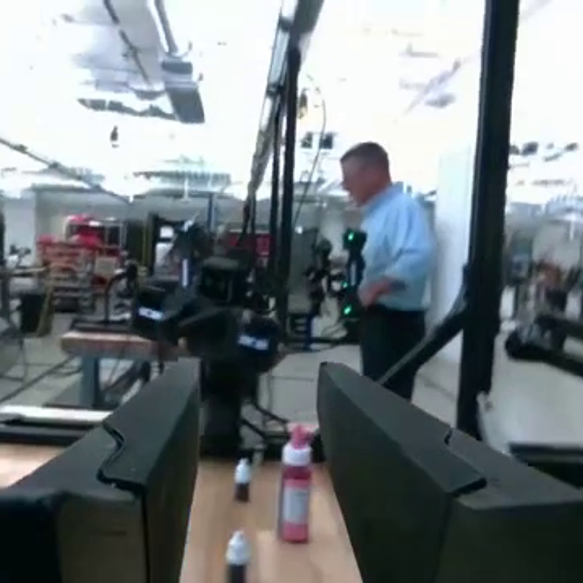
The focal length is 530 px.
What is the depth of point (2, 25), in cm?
449.3
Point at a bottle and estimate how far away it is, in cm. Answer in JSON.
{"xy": [293, 486], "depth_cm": 56.3}
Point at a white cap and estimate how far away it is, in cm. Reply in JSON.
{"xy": [237, 556], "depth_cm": 46.8}
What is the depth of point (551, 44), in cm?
397.8
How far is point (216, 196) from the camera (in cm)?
556.9
